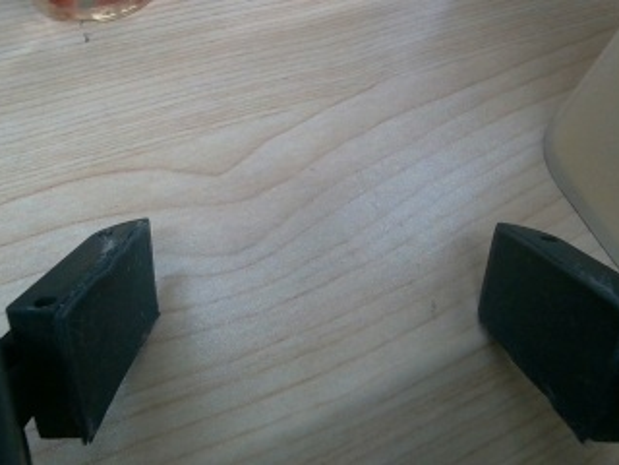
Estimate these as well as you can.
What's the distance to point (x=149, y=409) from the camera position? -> Close to 9.1 centimetres.
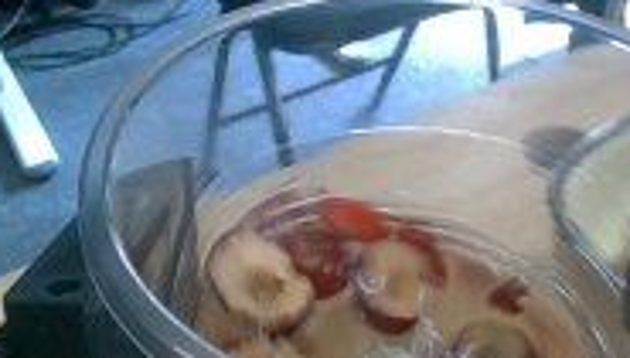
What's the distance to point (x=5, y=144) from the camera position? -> Close to 158.5 centimetres.
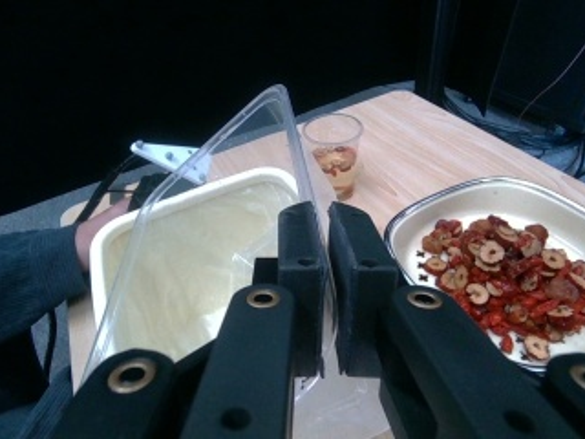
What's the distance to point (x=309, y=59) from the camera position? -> Close to 150.2 centimetres.
